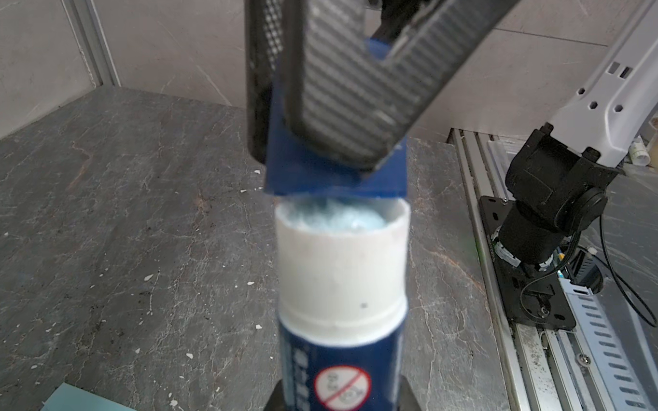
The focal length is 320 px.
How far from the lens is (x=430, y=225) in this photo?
0.435m

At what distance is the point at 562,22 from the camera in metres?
0.513

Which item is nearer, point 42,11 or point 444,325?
point 444,325

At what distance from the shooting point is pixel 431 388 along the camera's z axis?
0.915ft

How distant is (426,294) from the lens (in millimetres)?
353

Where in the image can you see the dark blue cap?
[331, 170]

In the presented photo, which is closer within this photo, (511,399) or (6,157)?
(511,399)

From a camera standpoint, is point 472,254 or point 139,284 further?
point 472,254

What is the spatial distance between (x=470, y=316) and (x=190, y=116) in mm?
550

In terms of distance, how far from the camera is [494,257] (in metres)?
0.391

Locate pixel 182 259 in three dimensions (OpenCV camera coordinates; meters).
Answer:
(-0.162, 0.056, 0.366)

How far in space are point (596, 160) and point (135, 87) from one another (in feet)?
2.624

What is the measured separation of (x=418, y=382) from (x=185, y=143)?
46.8 centimetres

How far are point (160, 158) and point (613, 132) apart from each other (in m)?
0.554

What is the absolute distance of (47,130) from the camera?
534 mm

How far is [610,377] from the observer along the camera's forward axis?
293 millimetres

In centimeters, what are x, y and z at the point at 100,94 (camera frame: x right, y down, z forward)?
(-43.3, -19.6, 64.2)

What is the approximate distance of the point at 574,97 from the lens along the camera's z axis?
0.300 metres
